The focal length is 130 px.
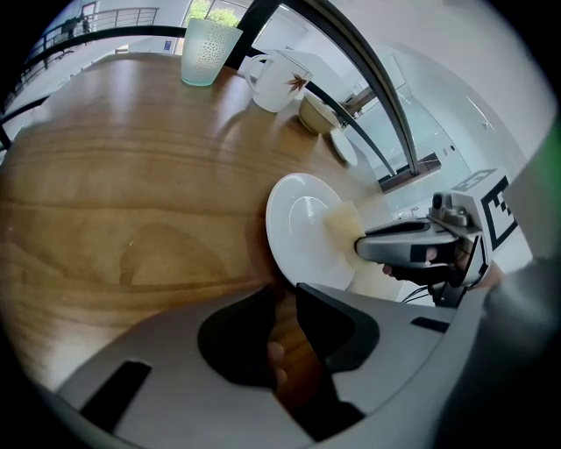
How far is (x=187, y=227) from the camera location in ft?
0.281

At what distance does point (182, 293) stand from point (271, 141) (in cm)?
19.8

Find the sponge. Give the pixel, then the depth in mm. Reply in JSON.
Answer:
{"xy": [344, 224], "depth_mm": 146}

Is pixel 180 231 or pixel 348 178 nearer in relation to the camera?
pixel 180 231

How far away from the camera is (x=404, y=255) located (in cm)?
9.8

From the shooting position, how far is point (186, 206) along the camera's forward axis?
89mm

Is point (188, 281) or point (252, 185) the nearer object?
point (188, 281)

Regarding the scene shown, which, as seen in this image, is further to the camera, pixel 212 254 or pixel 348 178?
pixel 348 178

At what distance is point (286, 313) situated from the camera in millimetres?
108

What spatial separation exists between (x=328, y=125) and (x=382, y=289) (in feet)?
1.219

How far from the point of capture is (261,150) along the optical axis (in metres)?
0.153

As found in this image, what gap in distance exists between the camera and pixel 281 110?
0.222 m

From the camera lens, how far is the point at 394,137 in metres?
2.390

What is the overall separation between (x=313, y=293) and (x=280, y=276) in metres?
0.042

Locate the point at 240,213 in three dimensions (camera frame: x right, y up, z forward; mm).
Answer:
(-38, 9, 114)

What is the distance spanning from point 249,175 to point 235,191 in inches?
1.04

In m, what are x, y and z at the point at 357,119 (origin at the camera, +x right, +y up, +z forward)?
(2.094, 2.954, 2.877)

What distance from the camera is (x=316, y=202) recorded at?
17.1cm
